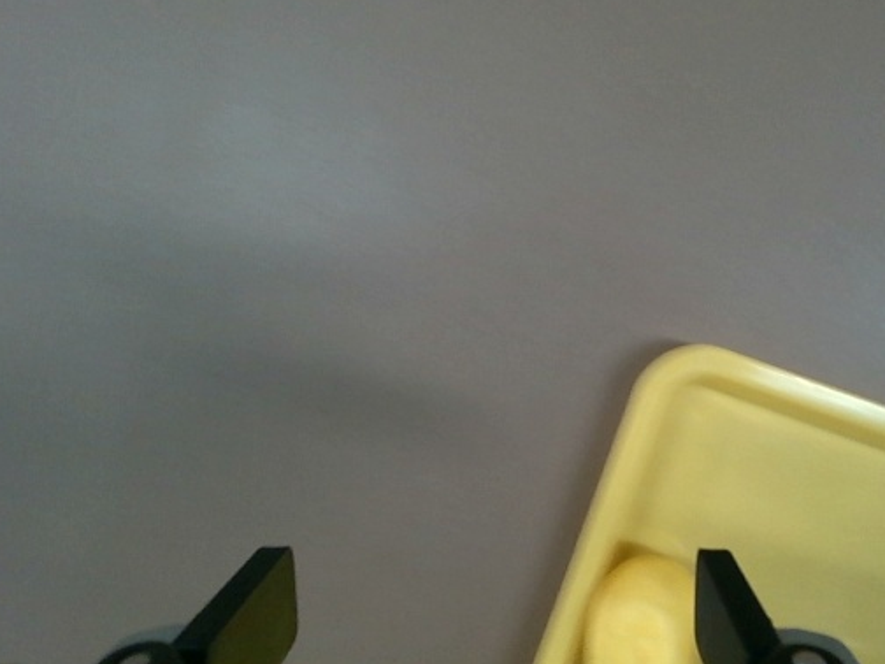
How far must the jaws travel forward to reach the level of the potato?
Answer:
~17.6 cm.
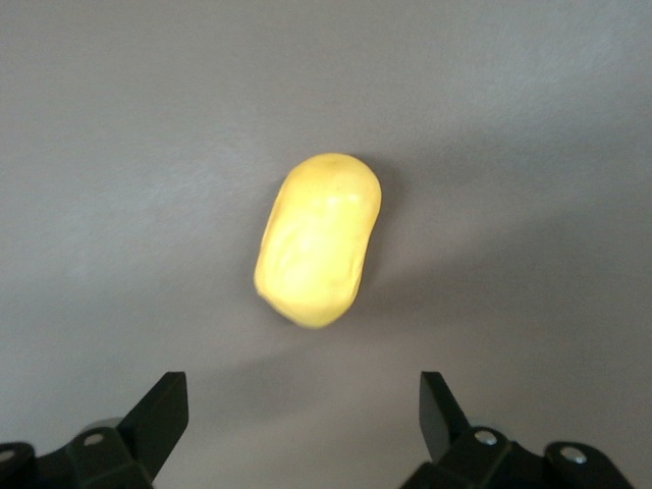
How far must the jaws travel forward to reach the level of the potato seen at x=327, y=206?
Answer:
~4.6 cm.
